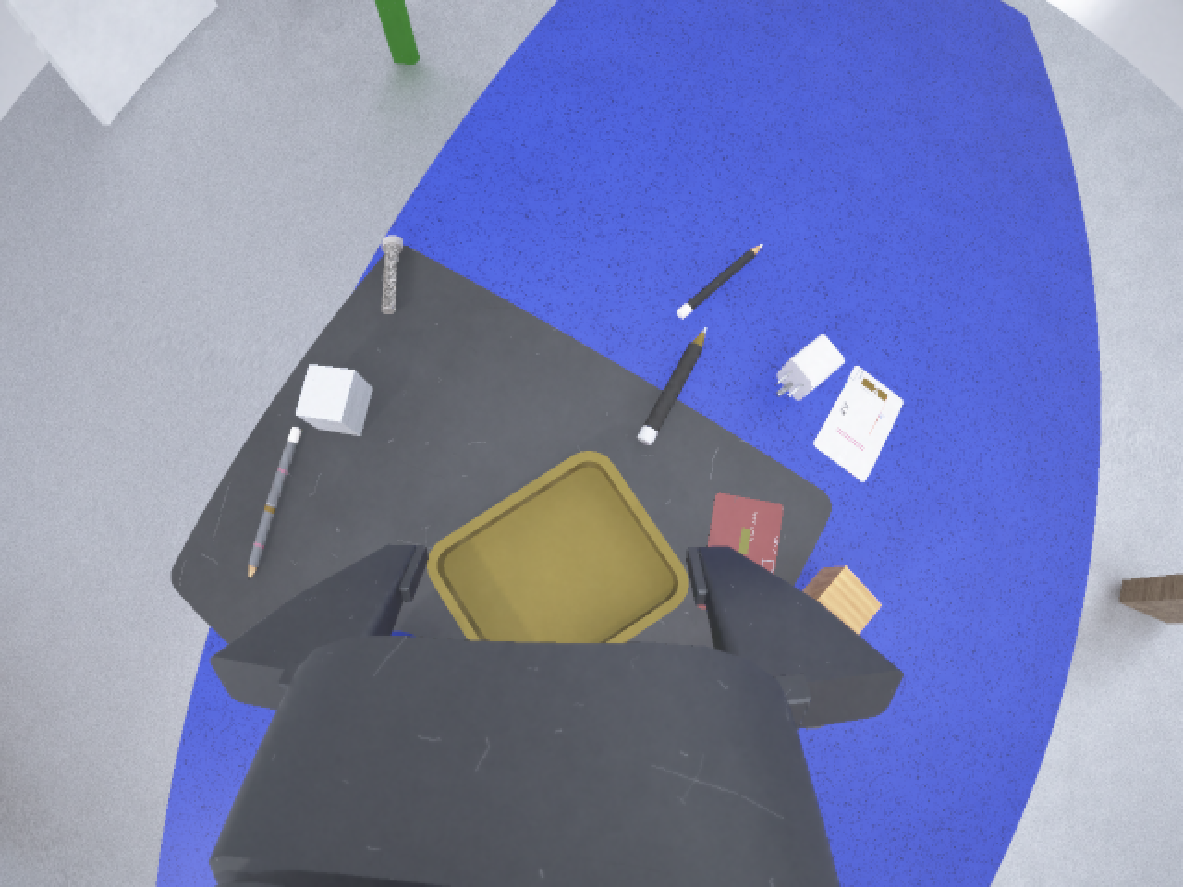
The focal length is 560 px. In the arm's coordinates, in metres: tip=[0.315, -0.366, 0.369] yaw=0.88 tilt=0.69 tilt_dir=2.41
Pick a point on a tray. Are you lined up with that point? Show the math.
Tray: pixel (561, 562)
Where the gripper would land if lowered straight down: (572, 571)
Gap right in the image: about -0.008 m
Gap up in the image: about 0.006 m
Image right, in the arm's axes = (cos(yaw), sin(yaw)) = (cos(0.88), sin(0.88)) = (0.637, 0.771)
Image up, in the arm's axes = (-sin(yaw), cos(yaw)) = (-0.771, 0.637)
Move = gap right * image right + gap up * image up = -0.008 * (0.637, 0.771) + 0.006 * (-0.771, 0.637) = (-0.010, -0.002) m
New position = tip + move = (0.315, -0.366) + (-0.010, -0.002) = (0.305, -0.368) m
Distance to move = sqrt((-0.010)^2 + (-0.002)^2) = 0.010 m
Lined up (within 0.02 m)? 0.010 < 0.02, so yes
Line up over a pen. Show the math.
Pen: pixel (272, 499)
Where the gripper would land if lowered straight down: (572, 571)
Gap right in the image: about -0.236 m
Gap up in the image: about 0.046 m
Image right, in the arm's axes = (cos(yaw), sin(yaw)) = (cos(0.88), sin(0.88)) = (0.637, 0.771)
Image up, in the arm's axes = (-sin(yaw), cos(yaw)) = (-0.771, 0.637)
Move = gap right * image right + gap up * image up = -0.236 * (0.637, 0.771) + 0.046 * (-0.771, 0.637) = (-0.186, -0.153) m
New position = tip + move = (0.315, -0.366) + (-0.186, -0.153) = (0.129, -0.519) m
Distance to move = sqrt((-0.186)^2 + (-0.153)^2) = 0.241 m
Lined up already (within 0.02 m)? 0.241 >= 0.02, so no
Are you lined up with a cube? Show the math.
Cube: pixel (843, 595)
Where the gripper would land if lowered straight down: (572, 571)
Gap right in the image: about 0.186 m
Gap up in the image: about -0.024 m
Image right, in the arm's axes = (cos(yaw), sin(yaw)) = (cos(0.88), sin(0.88)) = (0.637, 0.771)
Image up, in the arm's axes = (-sin(yaw), cos(yaw)) = (-0.771, 0.637)
Move = gap right * image right + gap up * image up = 0.186 * (0.637, 0.771) + (-0.024) * (-0.771, 0.637) = (0.137, 0.128) m
New position = tip + move = (0.315, -0.366) + (0.137, 0.128) = (0.452, -0.238) m
Distance to move = sqrt(0.137^2 + 0.128^2) = 0.187 m
Lined up (within 0.02 m)? 0.187 >= 0.02, so no
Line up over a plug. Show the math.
Plug: pixel (808, 368)
Where the gripper would land if lowered straight down: (572, 571)
Gap right in the image: about 0.175 m
Gap up in the image: about 0.142 m
Image right, in the arm's axes = (cos(yaw), sin(yaw)) = (cos(0.88), sin(0.88)) = (0.637, 0.771)
Image up, in the arm's axes = (-sin(yaw), cos(yaw)) = (-0.771, 0.637)
Move = gap right * image right + gap up * image up = 0.175 * (0.637, 0.771) + 0.142 * (-0.771, 0.637) = (0.002, 0.225) m
New position = tip + move = (0.315, -0.366) + (0.002, 0.225) = (0.317, -0.141) m
Distance to move = sqrt(0.002^2 + 0.225^2) = 0.225 m
Lined up already (within 0.02 m)? 0.225 >= 0.02, so no
